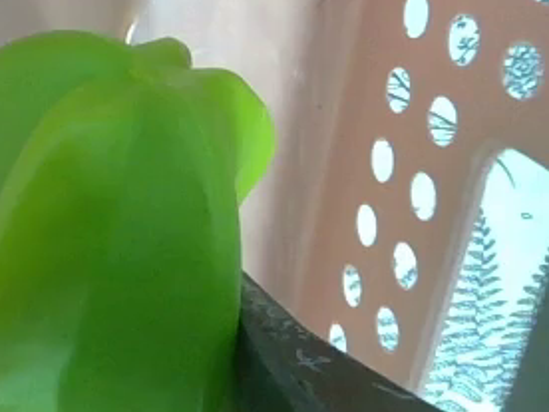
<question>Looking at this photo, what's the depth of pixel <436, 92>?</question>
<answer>0.156 m.</answer>
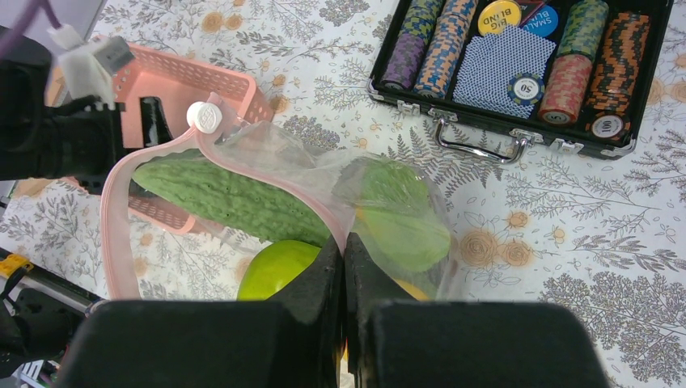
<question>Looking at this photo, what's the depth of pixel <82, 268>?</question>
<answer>0.524 m.</answer>
